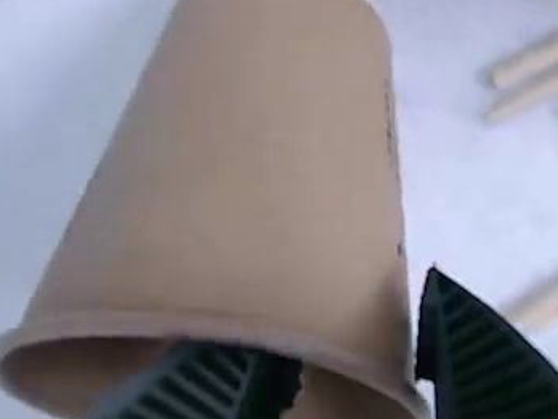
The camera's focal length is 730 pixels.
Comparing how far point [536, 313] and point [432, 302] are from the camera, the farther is point [536, 313].
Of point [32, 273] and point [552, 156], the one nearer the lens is point [552, 156].
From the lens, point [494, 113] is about 0.182 metres away.
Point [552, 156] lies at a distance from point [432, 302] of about 0.086 metres.
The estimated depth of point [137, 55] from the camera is 0.182 metres.
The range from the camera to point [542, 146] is 0.186 metres.
